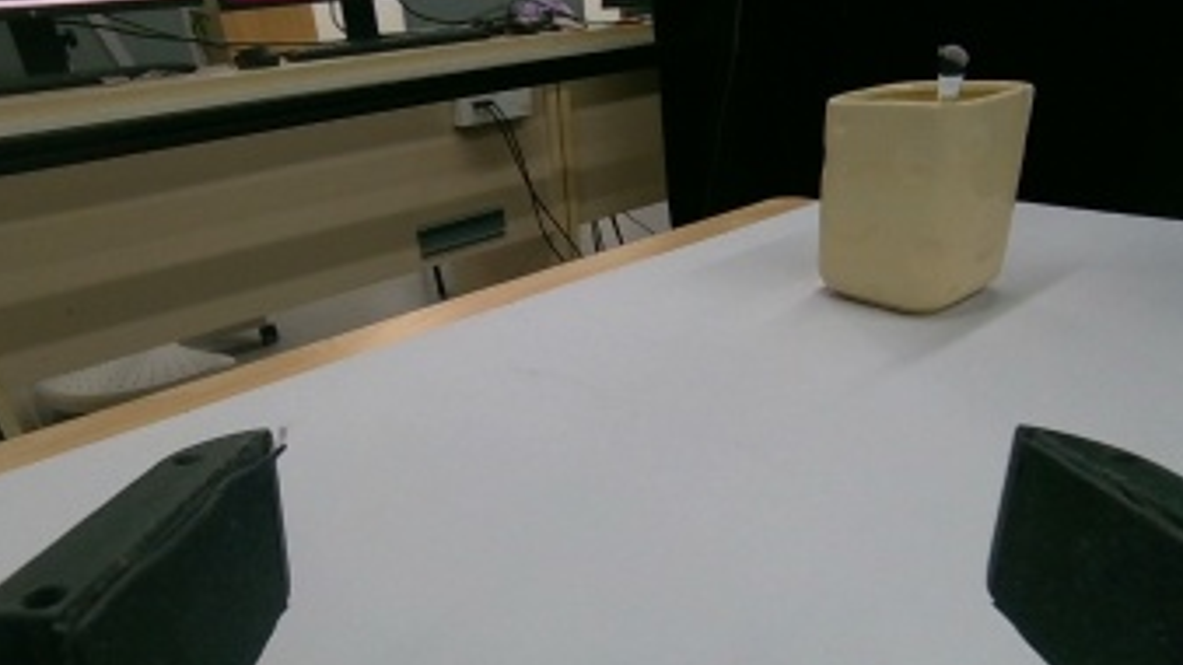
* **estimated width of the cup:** 9.6cm
